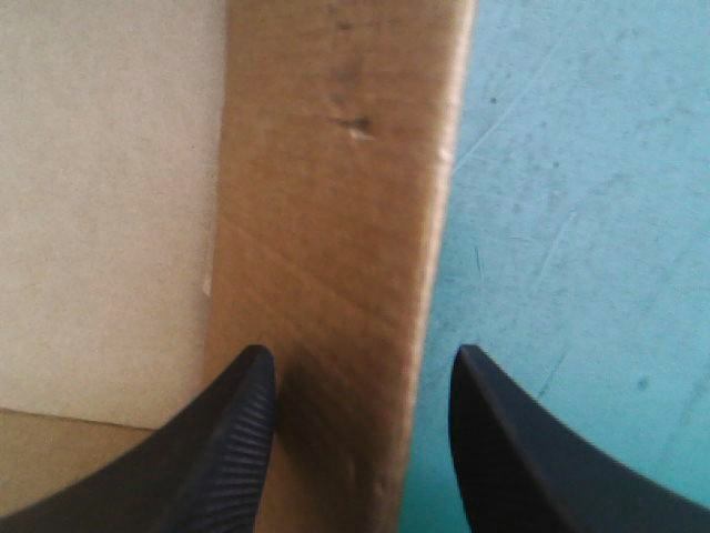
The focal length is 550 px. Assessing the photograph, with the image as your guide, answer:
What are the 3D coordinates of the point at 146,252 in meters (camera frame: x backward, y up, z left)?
(-0.192, -0.004, 0.072)

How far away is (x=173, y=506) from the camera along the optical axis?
64mm

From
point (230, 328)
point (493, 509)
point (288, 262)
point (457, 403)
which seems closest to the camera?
point (493, 509)

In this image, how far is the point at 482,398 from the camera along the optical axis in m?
0.095

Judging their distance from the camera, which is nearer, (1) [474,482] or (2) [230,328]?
(1) [474,482]

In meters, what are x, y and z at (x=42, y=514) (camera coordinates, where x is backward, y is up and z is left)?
(-0.062, -0.031, 0.035)

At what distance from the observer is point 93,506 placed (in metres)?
0.064

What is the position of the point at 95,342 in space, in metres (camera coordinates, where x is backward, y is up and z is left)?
(-0.196, -0.036, 0.091)

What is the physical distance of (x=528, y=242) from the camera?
0.195 m

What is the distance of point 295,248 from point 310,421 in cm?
4.1

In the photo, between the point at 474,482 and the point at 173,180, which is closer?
the point at 474,482

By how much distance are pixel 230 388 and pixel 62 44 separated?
0.474 ft

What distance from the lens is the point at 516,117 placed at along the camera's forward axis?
0.189 metres

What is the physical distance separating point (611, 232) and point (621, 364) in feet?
0.160

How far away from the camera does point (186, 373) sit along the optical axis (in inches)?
7.81

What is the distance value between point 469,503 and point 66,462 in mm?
141

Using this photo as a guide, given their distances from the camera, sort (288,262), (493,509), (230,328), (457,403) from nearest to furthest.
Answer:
(493,509) → (457,403) → (288,262) → (230,328)

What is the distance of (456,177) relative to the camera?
191 millimetres

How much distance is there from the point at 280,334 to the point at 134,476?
0.071 m

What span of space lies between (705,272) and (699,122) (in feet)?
0.173

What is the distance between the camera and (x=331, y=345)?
12.0 centimetres

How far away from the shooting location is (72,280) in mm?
193
